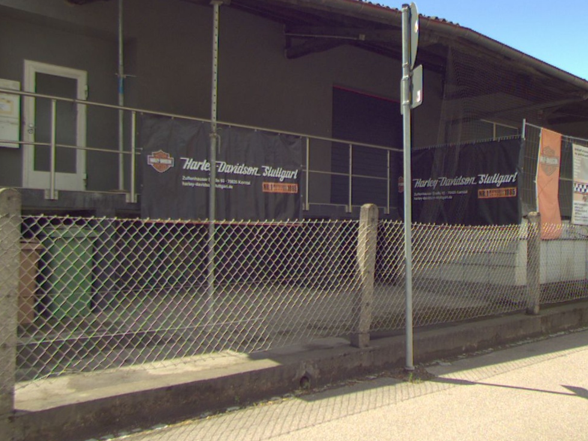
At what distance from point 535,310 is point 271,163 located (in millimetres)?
4301

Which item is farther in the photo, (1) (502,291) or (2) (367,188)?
(2) (367,188)

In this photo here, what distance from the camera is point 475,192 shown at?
985cm

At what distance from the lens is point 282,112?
37.8 ft

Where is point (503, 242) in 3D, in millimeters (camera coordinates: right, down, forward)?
(3360, 340, 9460)

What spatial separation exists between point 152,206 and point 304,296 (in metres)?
2.75

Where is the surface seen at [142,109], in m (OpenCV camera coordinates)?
(-1.96, -1.39, 7.83)

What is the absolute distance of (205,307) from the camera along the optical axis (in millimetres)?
7969

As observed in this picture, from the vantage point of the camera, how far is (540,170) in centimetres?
971

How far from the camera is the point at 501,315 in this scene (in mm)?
7088

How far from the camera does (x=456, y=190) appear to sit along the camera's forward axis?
10.1m

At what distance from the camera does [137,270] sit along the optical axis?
981cm

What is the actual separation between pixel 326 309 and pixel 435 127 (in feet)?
25.9

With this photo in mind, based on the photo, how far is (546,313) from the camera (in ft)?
24.7

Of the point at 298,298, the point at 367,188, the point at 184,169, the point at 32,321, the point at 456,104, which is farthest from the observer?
the point at 456,104

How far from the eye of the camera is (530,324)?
7.23 meters

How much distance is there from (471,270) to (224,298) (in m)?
4.18

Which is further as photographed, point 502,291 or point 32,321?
point 502,291

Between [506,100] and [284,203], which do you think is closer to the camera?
[284,203]

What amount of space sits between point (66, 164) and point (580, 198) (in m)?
9.30

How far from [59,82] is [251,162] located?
4.30m

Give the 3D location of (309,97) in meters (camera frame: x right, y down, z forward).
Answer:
(0.33, -2.38, 11.94)

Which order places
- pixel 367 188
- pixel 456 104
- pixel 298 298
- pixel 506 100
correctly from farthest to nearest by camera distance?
pixel 506 100 > pixel 456 104 > pixel 367 188 > pixel 298 298
